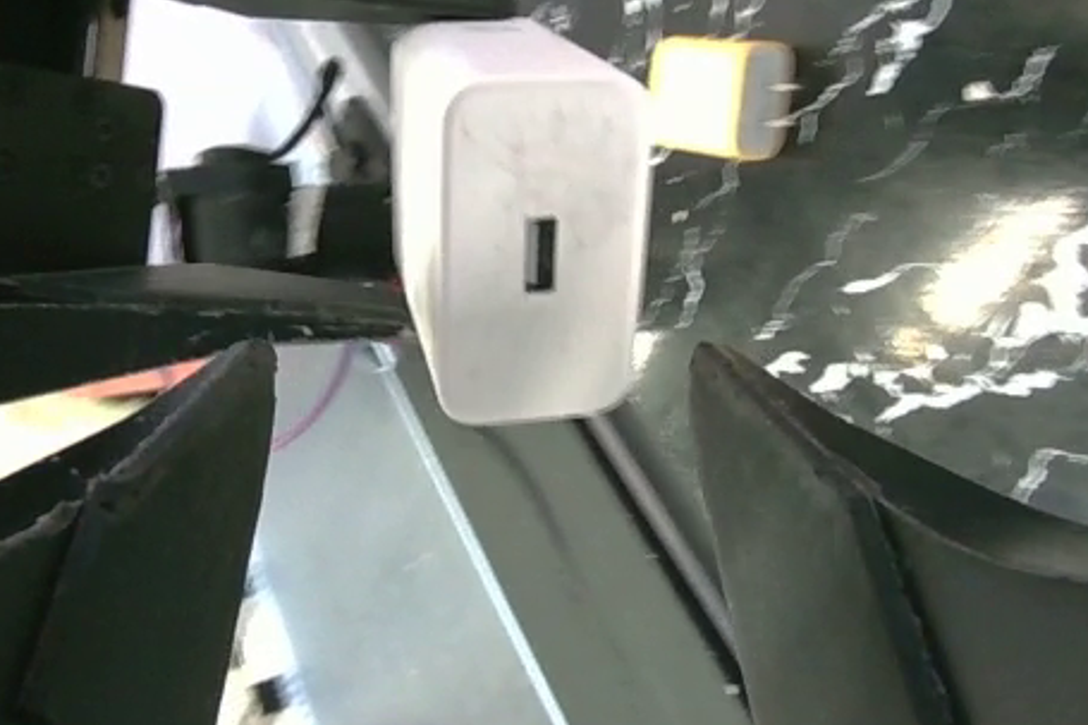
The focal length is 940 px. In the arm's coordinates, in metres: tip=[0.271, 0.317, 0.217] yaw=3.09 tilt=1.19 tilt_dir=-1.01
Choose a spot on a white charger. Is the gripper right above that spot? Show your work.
White charger: at (522, 135)
Spot straight below the gripper: (1075, 296)
Offset right in the image ≈ 0.019 m (measured parallel to the ground, though from here the point appears left of the landing spot)
Offset up in the image ≈ 0.033 m
Image right, in the arm's axes = (cos(yaw), sin(yaw)) = (cos(3.09), sin(3.09)) = (-0.999, 0.052)
Image up, in the arm's axes = (-sin(yaw), cos(yaw)) = (-0.052, -0.999)
Move = offset right × image right + offset up × image up = 0.019 × (-0.999, 0.052) + 0.033 × (-0.052, -0.999) = (-0.021, -0.032) m
Goal = tip + move = (0.271, 0.317) + (-0.021, -0.032) = (0.250, 0.285) m
Length of the move = √((-0.021)² + (-0.032)²) = 0.038 m
Lined up (within 0.02 m)? 0.038 ≥ 0.02, so no
